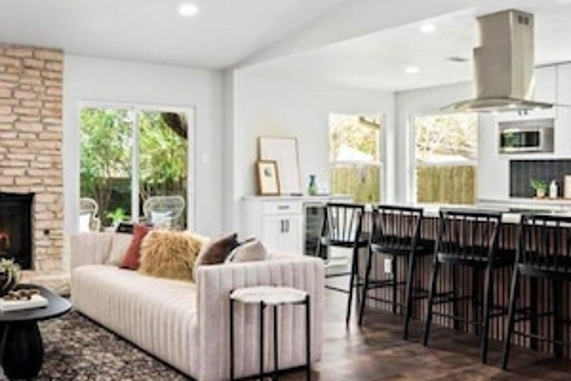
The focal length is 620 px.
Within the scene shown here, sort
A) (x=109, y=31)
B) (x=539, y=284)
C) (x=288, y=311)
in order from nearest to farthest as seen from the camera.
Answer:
(x=288, y=311)
(x=539, y=284)
(x=109, y=31)

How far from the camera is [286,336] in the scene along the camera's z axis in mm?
3801

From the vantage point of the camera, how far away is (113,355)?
4.01 meters

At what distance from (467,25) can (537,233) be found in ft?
6.61

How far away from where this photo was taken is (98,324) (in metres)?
4.80

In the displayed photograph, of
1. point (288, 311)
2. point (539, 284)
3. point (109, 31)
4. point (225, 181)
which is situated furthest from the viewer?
point (225, 181)

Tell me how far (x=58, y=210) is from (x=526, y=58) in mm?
4762

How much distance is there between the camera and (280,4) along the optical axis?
6.10 m

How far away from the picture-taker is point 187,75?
7.75 m

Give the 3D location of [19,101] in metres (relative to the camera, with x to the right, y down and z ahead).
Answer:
(-2.84, -0.95, 6.39)

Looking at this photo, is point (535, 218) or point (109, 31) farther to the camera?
point (109, 31)

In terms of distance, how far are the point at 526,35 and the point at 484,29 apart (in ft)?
1.04

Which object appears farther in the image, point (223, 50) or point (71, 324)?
point (223, 50)

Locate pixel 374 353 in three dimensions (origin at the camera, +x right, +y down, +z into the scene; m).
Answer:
(0.58, 1.11, 4.34)

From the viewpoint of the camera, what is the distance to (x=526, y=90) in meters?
5.23

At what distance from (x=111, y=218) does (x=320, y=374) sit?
4.12 metres

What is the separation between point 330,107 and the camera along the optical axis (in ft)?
28.8

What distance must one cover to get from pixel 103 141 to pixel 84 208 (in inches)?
32.2

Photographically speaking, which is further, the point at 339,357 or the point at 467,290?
the point at 467,290

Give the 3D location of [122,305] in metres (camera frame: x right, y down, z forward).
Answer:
(-1.17, 0.82, 4.34)

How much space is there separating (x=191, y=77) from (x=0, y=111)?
242cm

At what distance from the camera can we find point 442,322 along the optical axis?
17.2 ft

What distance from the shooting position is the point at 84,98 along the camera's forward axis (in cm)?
696
